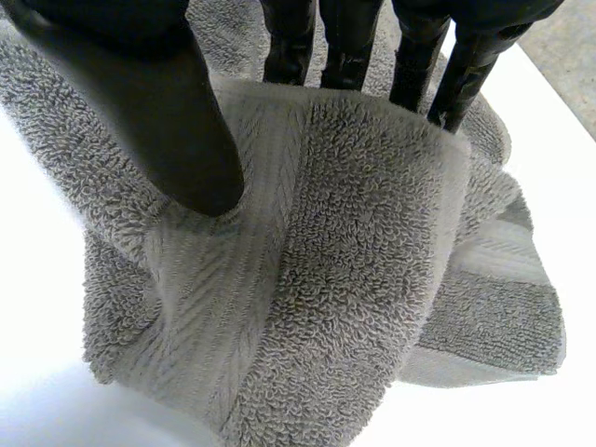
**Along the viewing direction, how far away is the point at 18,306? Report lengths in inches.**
Around 10.6in.

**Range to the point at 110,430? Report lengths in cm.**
The camera is 25.2cm from the point at 110,430.

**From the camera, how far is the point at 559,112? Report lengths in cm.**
I'd say 61.2cm.

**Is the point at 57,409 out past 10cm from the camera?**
Yes.

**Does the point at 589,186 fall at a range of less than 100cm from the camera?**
Yes.

